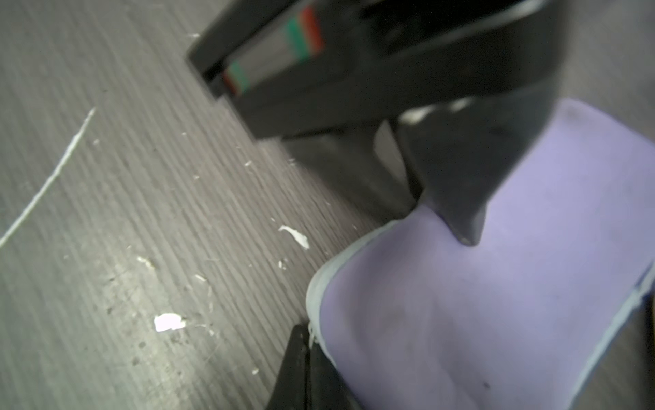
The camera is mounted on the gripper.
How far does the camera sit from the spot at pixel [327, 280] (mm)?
~92 mm
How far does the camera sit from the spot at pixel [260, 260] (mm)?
~102 mm
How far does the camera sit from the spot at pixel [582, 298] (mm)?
~98 mm
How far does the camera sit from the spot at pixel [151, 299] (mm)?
~91 mm
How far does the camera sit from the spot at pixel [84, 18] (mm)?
~116 mm
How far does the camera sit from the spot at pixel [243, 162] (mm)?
~112 mm
